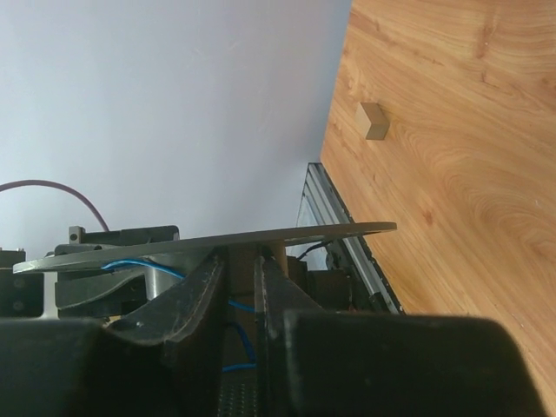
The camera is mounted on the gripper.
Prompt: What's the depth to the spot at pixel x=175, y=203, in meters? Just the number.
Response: 0.799

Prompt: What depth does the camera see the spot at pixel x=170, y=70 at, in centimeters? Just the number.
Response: 63.4

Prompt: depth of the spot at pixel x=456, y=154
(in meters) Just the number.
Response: 0.354

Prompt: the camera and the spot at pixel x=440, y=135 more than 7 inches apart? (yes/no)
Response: Yes

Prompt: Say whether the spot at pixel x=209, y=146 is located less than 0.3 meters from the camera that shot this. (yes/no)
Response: No

